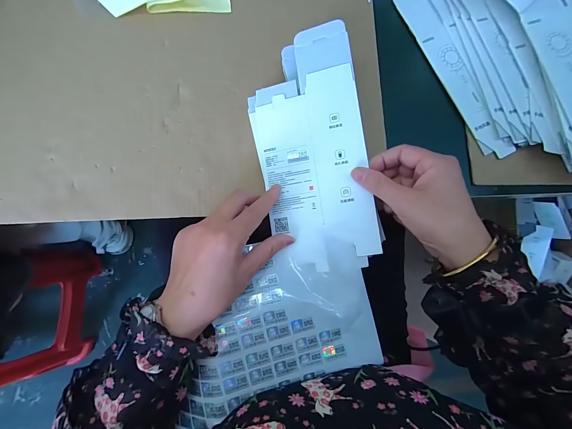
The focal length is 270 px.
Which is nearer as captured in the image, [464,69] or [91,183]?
[91,183]

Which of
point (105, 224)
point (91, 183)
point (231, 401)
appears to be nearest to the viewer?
point (231, 401)

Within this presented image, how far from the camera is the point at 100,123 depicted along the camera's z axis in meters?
0.34

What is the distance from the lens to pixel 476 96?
38.7 cm

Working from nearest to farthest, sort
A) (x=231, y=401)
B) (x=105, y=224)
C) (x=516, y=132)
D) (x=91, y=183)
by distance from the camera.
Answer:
(x=231, y=401), (x=91, y=183), (x=516, y=132), (x=105, y=224)

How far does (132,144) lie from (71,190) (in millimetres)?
90

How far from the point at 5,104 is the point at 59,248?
0.98 metres

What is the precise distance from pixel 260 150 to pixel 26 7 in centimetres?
35.5

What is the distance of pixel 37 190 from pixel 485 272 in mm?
472

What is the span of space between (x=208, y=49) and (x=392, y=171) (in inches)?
11.20

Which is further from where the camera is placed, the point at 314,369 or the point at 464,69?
the point at 464,69

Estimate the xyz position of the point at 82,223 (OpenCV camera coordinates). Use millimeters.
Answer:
(-607, 28, 820)

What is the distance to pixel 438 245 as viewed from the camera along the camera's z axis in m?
0.24

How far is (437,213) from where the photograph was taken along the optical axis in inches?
9.74

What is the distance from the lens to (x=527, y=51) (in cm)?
37.6

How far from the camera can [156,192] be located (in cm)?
33.5

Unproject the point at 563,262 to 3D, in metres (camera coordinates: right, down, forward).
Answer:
(0.862, 0.150, 0.853)

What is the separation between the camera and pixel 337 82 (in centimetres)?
31.1

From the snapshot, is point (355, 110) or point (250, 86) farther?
point (250, 86)

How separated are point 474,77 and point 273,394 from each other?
47.2cm

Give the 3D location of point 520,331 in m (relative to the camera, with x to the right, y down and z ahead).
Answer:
(0.214, 0.107, 0.251)

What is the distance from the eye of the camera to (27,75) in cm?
33.5

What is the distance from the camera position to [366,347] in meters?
0.29
